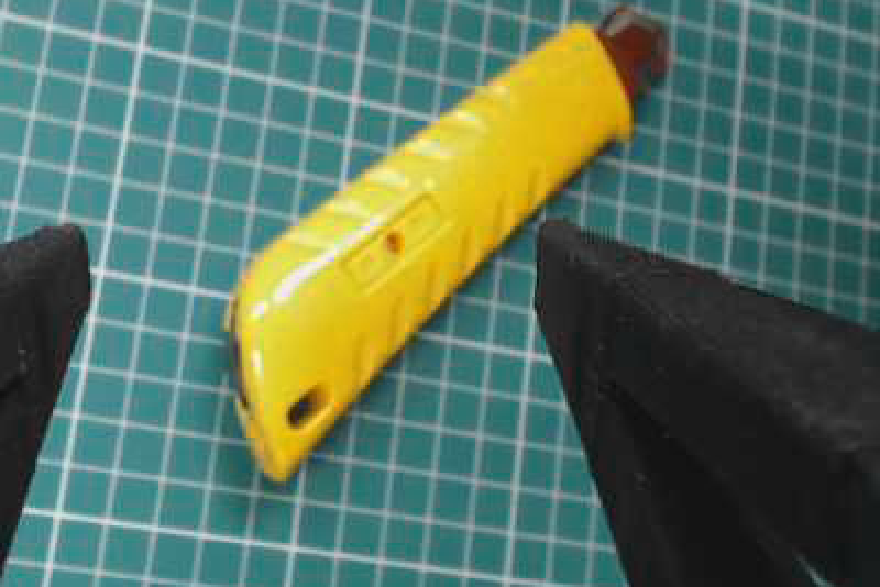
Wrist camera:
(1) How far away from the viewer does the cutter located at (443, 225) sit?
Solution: Approx. 0.296 m.
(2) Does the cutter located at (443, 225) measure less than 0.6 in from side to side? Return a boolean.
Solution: False
